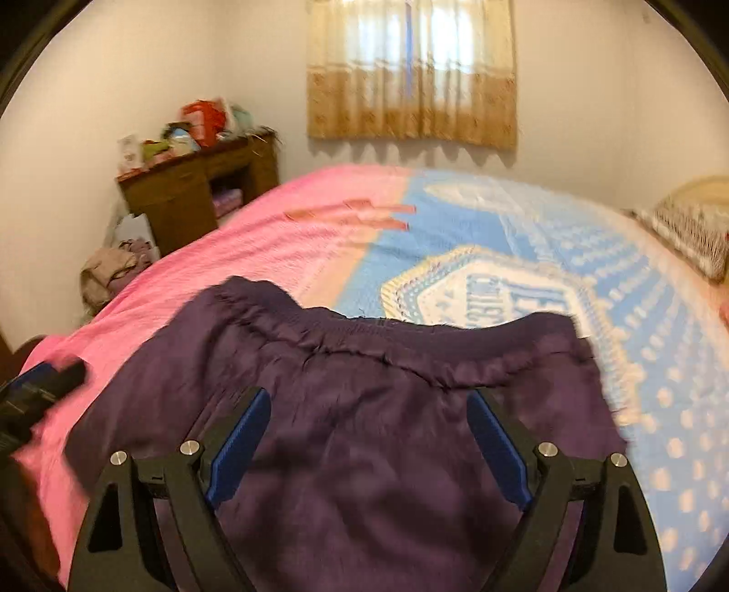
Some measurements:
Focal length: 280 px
The spot at x=436, y=241 vs the spot at x=194, y=269: is the first one farther from the camera?
(a) Yes
(b) No
Answer: (a)
Hey, which is nearer the camera, the spot at x=289, y=255 or the spot at x=213, y=432?
(a) the spot at x=213, y=432
(b) the spot at x=289, y=255
Answer: (a)
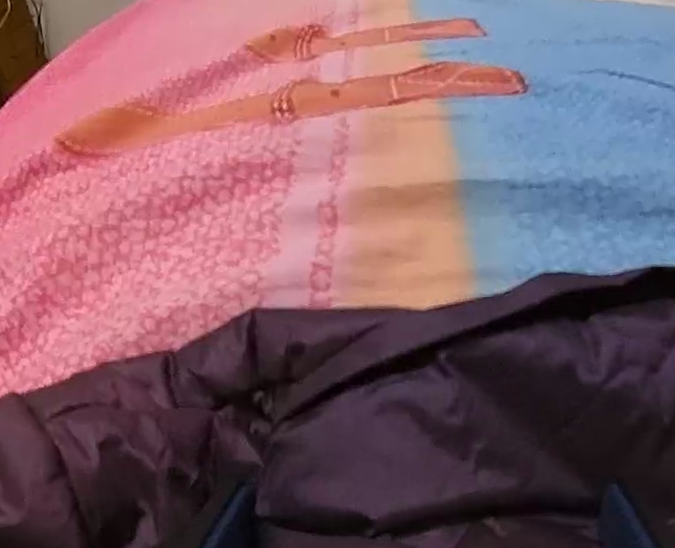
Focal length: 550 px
The spot at x=323, y=150 vs the spot at x=565, y=437: is the first one farther from the camera?
(a) No
(b) Yes
Answer: (b)
Hey, which is nearer the camera, the spot at x=606, y=10 or the spot at x=483, y=455?
(a) the spot at x=606, y=10
(b) the spot at x=483, y=455
Answer: (b)
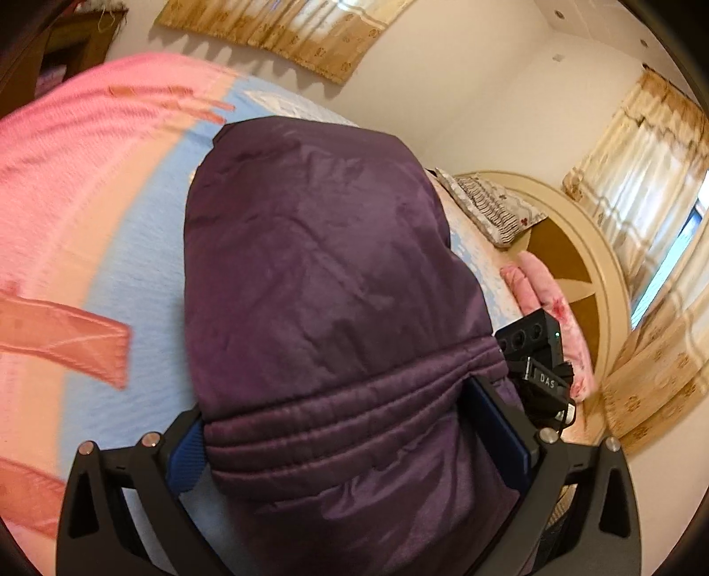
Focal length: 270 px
The spot at x=501, y=169 vs the spot at x=456, y=377: is the first one farther from the camera?
(a) Yes
(b) No
Answer: (a)
Hey, which is nearer the camera, the spot at x=211, y=110 or the spot at x=153, y=248?
(a) the spot at x=153, y=248
(b) the spot at x=211, y=110
Answer: (a)
